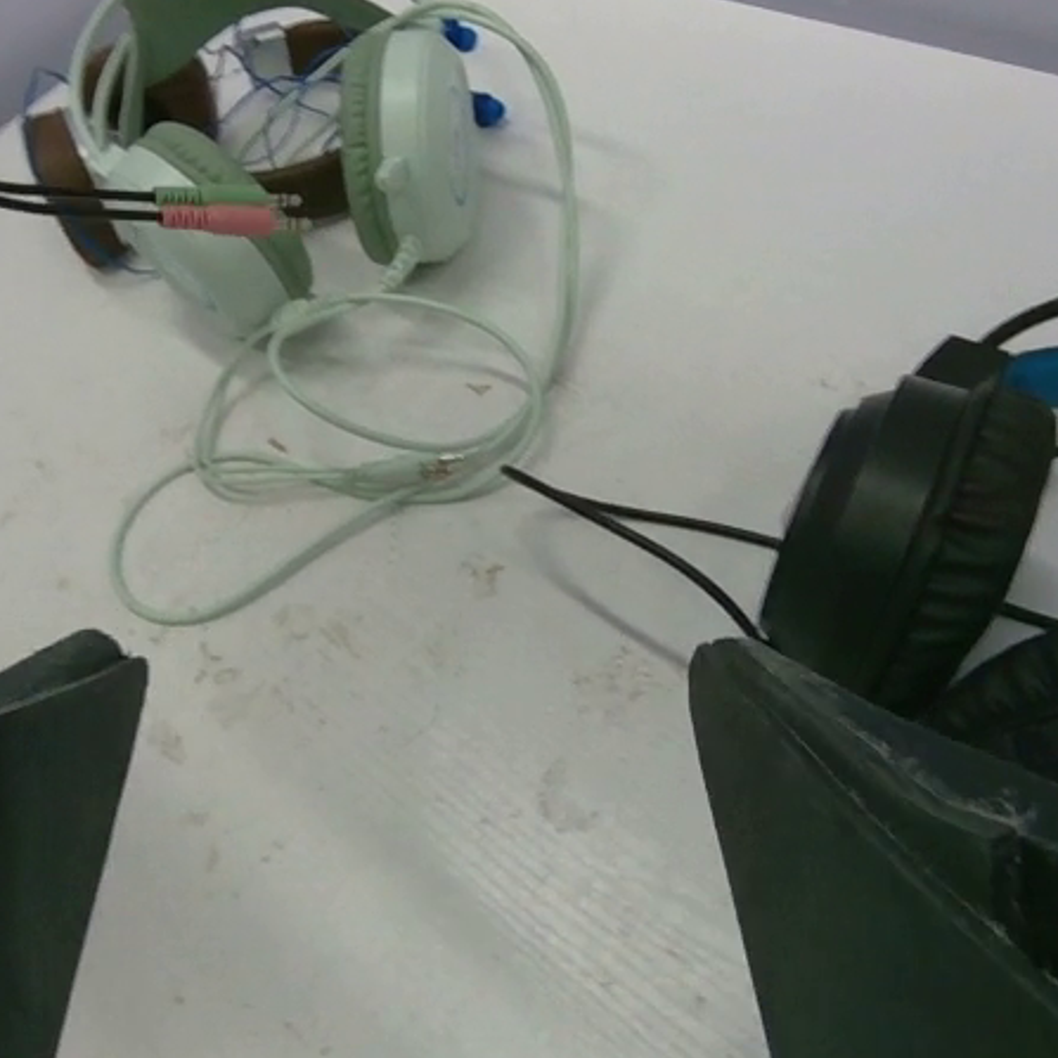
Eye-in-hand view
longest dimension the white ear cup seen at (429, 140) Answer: 96 millimetres end to end.
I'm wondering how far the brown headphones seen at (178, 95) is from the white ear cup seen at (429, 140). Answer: It comes to 203 millimetres.
